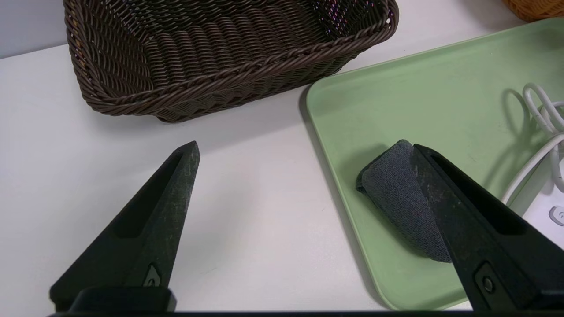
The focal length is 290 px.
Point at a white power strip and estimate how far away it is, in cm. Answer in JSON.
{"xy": [537, 204], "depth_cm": 26.6}
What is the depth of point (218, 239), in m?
0.29
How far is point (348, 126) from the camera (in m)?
0.33
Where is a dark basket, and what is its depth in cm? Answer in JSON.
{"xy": [179, 58], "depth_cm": 35.6}
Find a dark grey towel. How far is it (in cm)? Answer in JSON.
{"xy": [386, 181], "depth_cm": 25.7}
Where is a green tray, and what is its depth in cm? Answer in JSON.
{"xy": [435, 98], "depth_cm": 34.4}
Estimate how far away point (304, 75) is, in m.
0.32
